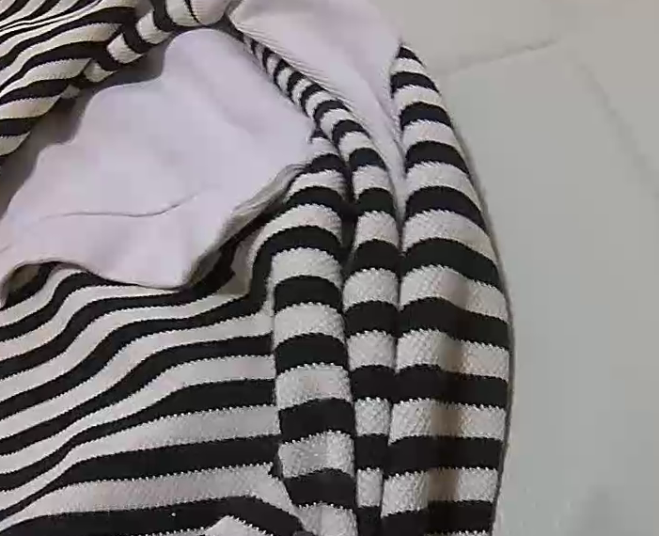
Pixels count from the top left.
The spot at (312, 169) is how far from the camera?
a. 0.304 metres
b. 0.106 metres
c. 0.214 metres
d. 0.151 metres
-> c. 0.214 metres
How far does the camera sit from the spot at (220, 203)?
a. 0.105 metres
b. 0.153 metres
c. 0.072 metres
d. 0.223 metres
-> d. 0.223 metres
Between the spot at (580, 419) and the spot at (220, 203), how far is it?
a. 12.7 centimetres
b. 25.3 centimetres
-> a. 12.7 centimetres
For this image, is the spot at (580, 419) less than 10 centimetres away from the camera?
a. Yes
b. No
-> b. No
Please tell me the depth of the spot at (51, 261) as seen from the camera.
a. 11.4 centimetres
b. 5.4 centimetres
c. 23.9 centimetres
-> c. 23.9 centimetres
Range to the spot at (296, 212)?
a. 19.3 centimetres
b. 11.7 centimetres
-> a. 19.3 centimetres
